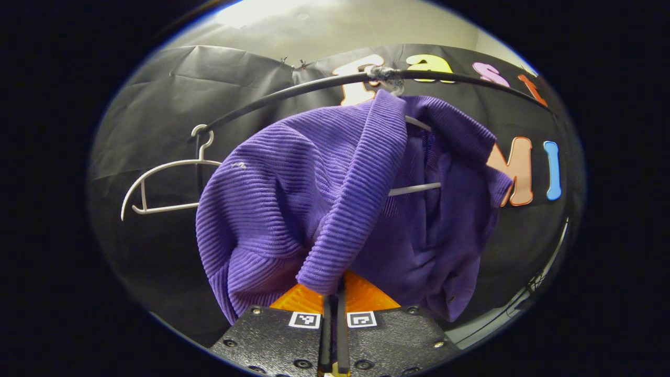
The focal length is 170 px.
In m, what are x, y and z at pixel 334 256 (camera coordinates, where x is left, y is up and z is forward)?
(0.000, -0.036, 0.078)

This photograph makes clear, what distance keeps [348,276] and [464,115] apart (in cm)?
20.2

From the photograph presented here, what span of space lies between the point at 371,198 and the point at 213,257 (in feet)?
0.343

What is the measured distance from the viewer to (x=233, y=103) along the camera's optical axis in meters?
0.456

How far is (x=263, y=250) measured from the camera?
84mm

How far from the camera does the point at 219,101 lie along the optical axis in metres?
0.403

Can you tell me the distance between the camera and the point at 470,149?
0.133 m

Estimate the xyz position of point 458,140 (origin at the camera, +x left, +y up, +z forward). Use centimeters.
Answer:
(-13.7, 6.6, 14.1)

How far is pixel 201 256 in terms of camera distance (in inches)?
2.86

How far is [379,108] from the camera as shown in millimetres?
114

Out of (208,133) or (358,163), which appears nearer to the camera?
(358,163)

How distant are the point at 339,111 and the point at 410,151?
0.114 metres

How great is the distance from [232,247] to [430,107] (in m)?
0.228

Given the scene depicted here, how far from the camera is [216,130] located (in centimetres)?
41.4

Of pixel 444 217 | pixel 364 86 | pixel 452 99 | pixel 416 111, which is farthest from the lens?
pixel 364 86

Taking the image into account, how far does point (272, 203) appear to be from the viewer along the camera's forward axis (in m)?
0.088

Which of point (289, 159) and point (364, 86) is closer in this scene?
point (289, 159)
